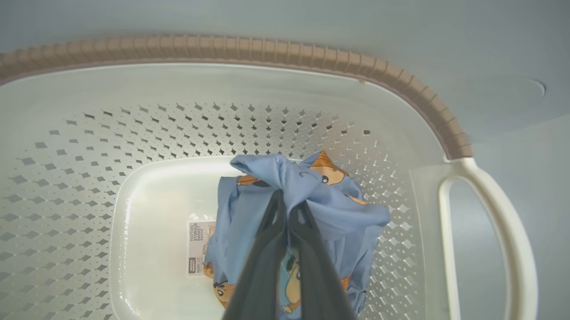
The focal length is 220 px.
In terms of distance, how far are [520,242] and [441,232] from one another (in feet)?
0.122

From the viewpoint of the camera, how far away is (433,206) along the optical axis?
0.419ft

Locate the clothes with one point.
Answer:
[342,217]

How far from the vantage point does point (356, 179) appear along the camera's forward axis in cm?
20.7

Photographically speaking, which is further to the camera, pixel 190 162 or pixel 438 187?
pixel 190 162

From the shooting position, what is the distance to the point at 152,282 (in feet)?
0.678

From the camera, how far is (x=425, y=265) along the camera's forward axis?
0.133 m

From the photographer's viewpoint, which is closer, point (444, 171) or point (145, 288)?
point (444, 171)

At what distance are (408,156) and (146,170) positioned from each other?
0.755 ft

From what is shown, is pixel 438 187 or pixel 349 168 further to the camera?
pixel 349 168

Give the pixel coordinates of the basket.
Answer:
(267, 49)

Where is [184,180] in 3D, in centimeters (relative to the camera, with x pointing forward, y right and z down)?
(22.1, -10.2, 1.2)

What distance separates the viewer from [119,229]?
0.206 metres

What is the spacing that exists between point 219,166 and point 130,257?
121 mm

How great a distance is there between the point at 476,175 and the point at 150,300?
0.886 ft

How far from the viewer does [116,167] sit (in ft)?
0.653

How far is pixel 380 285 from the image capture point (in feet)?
0.576

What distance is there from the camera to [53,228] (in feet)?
0.522

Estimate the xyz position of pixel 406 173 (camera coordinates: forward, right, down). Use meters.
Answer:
(0.146, 0.082, 0.003)
